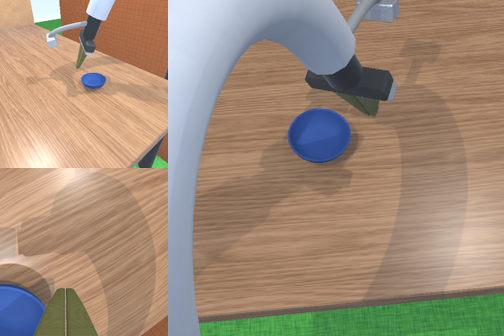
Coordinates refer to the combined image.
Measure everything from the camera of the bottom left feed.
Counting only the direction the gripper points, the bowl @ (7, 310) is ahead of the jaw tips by 0.9 centimeters.
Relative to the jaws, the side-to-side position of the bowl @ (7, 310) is 7.1 centimeters left.
